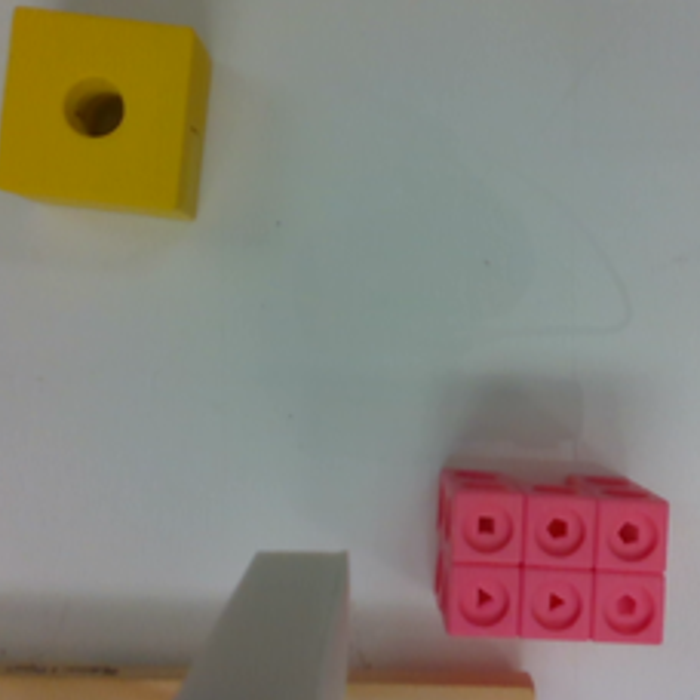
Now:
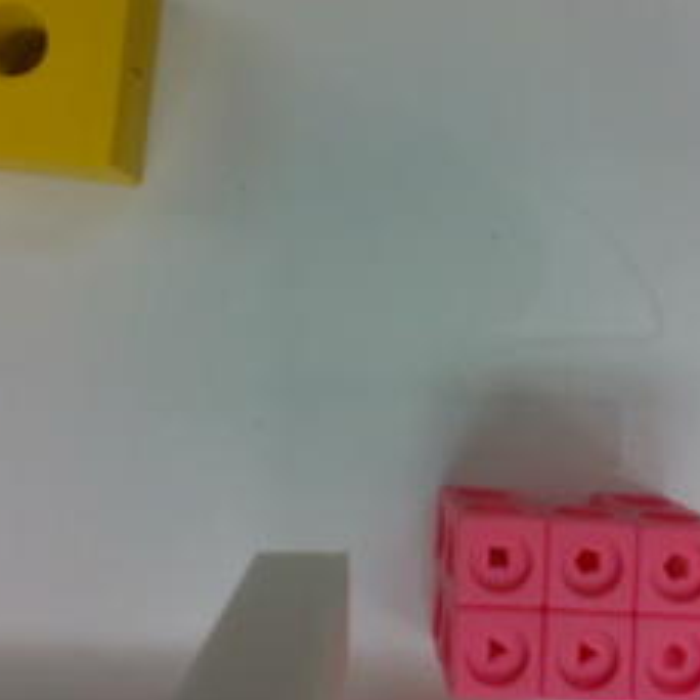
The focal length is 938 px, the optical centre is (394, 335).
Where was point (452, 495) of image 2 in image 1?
[450, 476]
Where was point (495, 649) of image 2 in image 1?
[483, 597]
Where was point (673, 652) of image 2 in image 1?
[626, 601]
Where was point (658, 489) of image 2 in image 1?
[622, 472]
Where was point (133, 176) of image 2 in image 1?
[190, 213]
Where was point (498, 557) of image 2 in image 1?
[486, 524]
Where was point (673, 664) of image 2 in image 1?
[626, 611]
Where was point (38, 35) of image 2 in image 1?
[114, 98]
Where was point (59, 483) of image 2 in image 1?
[129, 464]
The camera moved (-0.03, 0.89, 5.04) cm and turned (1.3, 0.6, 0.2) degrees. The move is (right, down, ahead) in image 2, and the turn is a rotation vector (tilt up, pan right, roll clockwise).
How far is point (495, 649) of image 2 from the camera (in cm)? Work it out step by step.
In image 1: (483, 597)
Lens distortion: small
Corrected for the turn = (483, 597) rotated by (-1.3, -0.6, -0.2) degrees = (475, 620)
Shift in y = 620 - 649 = -29 px
Pixels from centre = 620 - 335 = 285 px
Depth = (focal length · move down - pixels from centre · move ahead) / shift = (938 · 0.89 - 285 · 5.04) / (-29) = (834.82 - 1436.4) / (-29) = -601.58 / (-29) = 20.7 cm
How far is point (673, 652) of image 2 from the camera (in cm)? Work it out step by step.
In image 1: (626, 601)
Lens distortion: small
Corrected for the turn = (626, 601) rotated by (-1.3, -0.6, -0.2) degrees = (618, 623)
Shift in x = 618 - 673 = -55 px
Pixels from centre = 618 - 394 = 224 px
Depth = (focal length · move right - pixels from centre · move ahead) / shift = (938 · (-0.03) - 224 · 5.04) / (-55) = (-28.14 - 1128.96) / (-55) = -1157.1 / (-55) = 21.0 cm
